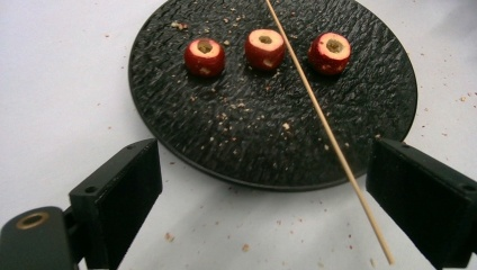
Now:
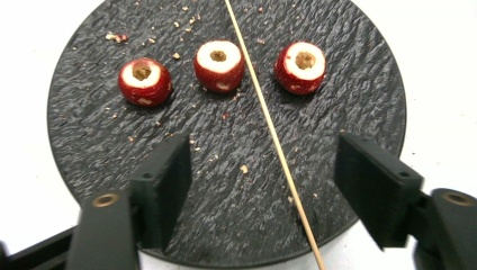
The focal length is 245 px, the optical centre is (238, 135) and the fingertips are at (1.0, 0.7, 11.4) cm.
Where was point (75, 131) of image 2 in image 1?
[150, 89]
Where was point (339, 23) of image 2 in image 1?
[357, 24]
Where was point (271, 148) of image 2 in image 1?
[307, 113]
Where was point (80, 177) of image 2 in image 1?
[155, 118]
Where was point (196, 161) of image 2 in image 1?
[246, 118]
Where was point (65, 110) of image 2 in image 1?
[142, 74]
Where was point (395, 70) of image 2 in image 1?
[405, 58]
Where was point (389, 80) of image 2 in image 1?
[401, 65]
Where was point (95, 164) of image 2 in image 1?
[165, 113]
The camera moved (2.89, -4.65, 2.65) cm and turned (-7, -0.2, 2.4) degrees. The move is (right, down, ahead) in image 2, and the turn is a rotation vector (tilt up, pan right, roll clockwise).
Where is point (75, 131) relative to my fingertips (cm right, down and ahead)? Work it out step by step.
Same point in image 1: (150, 89)
Lens distortion: small
Without the rotation = (150, 89) rotated by (7, 0.2, -2.4) degrees = (146, 61)
Shift in x = 146 - 75 = 71 px
Pixels from centre = 146 - 238 = -92 px
Depth = (focal length * move right - pixels from centre * move ahead) / shift = (245 * 2.89 - (-92) * 2.65) / 71 = (708.05 - (-243.8)) / 71 = 951.85 / 71 = 13.4 cm
Right of the camera = (x - centre x) * depth / focal length = (75 - 238) * 13.4 / 245 = -8.9 cm
Down from the camera = (y - centre y) * depth / focal length = (131 - 135) * 13.4 / 245 = -0.2 cm
Offset = (right, down, depth) - fingertips = (-8.9, -0.2, 13.4) - (1.0, 0.7, 11.4) = (-9.9, -0.9, 2.0) cm
Is that point where the fingertips would close? no
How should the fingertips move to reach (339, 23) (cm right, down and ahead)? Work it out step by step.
Same point in image 1: (357, 24)
Lens distortion: small
Without the rotation = (357, 24) rotated by (7, 0.2, -2.4) degrees = (360, -20)
Shift in y = -20 - 23 = -43 px
Pixels from centre = -20 - 135 = -155 px
Depth = (focal length * move down - pixels from centre * move ahead) / shift = (245 * (-4.65) - (-155) * 2.65) / (-43) = (-1139.25 - (-410.75)) / (-43) = -728.5 / (-43) = 16.9 cm
Right of the camera = (x - centre x) * depth / focal length = (339 - 238) * 16.9 / 245 = 7.0 cm
Down from the camera = (y - centre y) * depth / focal length = (23 - 135) * 16.9 / 245 = -7.7 cm
Offset = (right, down, depth) - fingertips = (7.0, -7.7, 16.9) - (1.0, 0.7, 11.4) = (6.0, -8.4, 5.5) cm
Is that point where the fingertips would close? no
